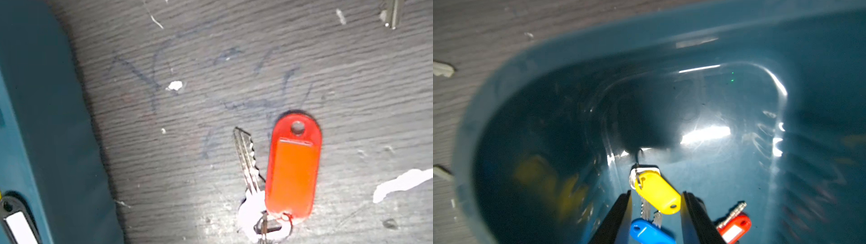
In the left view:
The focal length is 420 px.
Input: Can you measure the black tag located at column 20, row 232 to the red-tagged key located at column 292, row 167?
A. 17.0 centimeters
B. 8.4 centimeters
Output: A. 17.0 centimeters
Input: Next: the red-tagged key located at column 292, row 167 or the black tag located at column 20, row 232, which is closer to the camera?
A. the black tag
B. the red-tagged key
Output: B. the red-tagged key
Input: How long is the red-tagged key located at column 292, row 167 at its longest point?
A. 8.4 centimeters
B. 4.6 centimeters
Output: B. 4.6 centimeters
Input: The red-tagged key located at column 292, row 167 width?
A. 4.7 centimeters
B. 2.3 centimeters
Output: B. 2.3 centimeters
